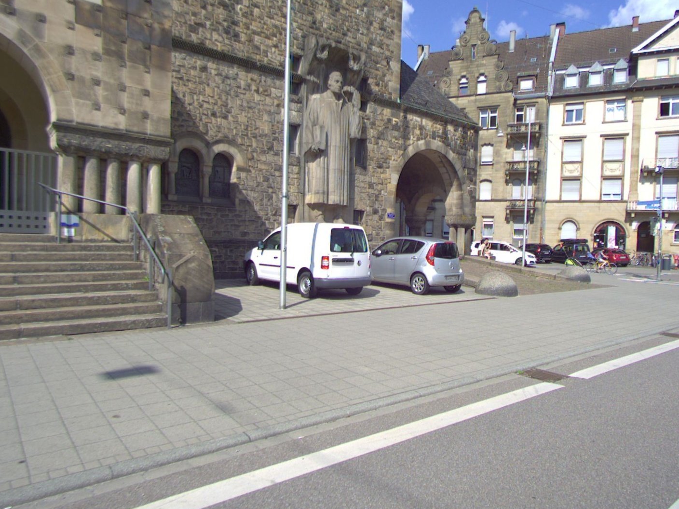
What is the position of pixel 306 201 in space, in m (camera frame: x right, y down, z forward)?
(-1.15, -1.80, 17.00)

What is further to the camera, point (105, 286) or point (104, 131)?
point (104, 131)

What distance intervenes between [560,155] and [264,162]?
38.3 m

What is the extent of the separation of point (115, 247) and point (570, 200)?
145ft

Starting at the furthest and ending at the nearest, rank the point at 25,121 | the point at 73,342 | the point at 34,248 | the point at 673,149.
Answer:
the point at 673,149
the point at 25,121
the point at 34,248
the point at 73,342

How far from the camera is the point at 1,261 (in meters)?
8.22

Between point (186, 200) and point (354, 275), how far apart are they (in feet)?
19.5

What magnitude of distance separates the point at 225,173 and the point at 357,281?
6429 millimetres

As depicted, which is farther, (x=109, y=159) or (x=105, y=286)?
(x=109, y=159)

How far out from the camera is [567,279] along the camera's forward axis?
19.3 metres

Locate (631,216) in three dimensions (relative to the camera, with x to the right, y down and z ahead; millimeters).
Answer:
(26576, -3338, 42473)

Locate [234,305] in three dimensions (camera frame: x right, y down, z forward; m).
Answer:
(-2.20, 1.03, 10.14)

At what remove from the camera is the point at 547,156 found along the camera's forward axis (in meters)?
45.8

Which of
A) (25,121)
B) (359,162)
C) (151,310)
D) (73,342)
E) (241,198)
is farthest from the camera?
(359,162)

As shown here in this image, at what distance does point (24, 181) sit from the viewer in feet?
37.5

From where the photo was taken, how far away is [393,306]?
35.7ft

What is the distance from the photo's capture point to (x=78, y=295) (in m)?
7.82

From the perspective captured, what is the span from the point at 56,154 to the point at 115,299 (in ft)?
12.6

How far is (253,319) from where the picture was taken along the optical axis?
8.88m

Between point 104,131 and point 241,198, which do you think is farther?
point 241,198

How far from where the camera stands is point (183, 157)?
1474cm

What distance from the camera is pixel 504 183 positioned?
47685 mm

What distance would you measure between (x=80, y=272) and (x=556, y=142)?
4612cm
